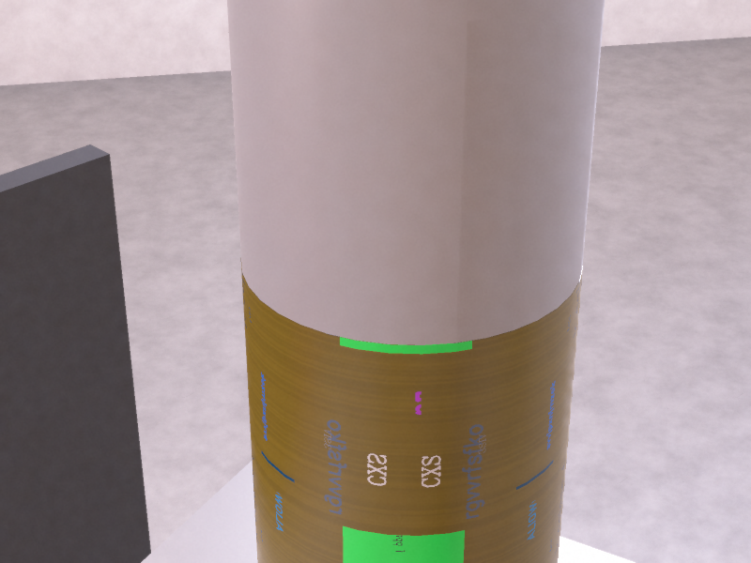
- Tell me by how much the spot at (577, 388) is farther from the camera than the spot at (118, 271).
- 1.566 meters.
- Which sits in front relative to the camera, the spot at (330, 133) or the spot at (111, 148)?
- The spot at (330, 133).
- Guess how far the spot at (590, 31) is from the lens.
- 0.303 meters.
